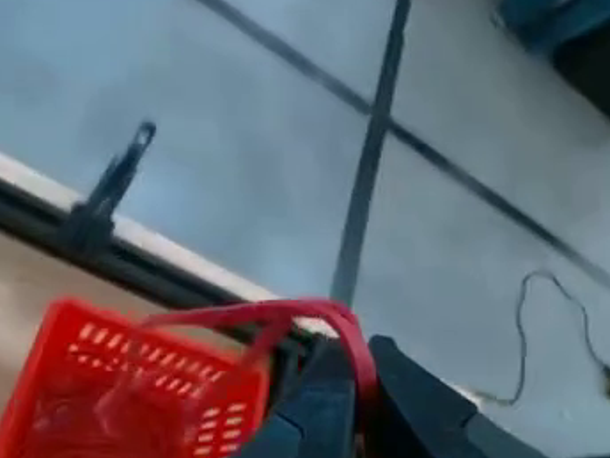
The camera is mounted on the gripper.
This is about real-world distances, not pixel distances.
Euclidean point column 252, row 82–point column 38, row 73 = 0.6 metres.
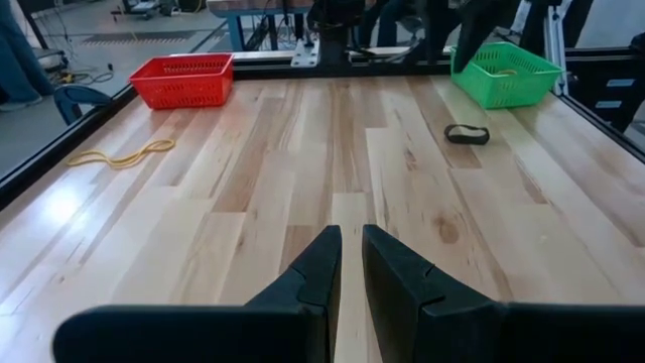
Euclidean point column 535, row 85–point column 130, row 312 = 0.6 metres.
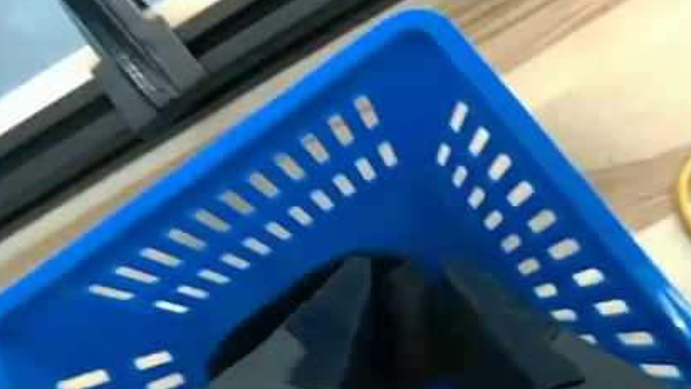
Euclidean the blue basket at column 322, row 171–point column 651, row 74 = 0.1 metres.
